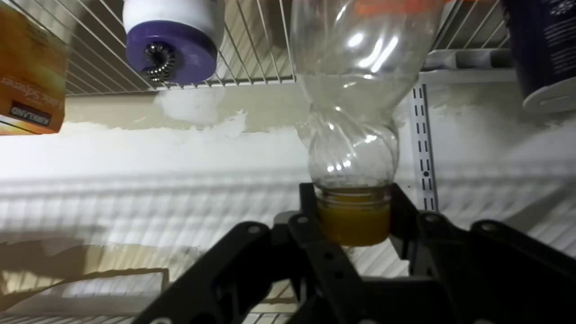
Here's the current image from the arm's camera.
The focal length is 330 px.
Quick one: depth of the surface at 247,203 (cm)? Answer: 57.0
The surface at 269,65 or the surface at 60,159: which one is farther away from the camera? Answer: surface at 60,159
Which object, the surface at 51,204 or the surface at 555,200, has more distance to the camera? Answer: surface at 51,204
How far is the surface at 363,67 from me, looking through this camera (cm)? Answer: 14.9
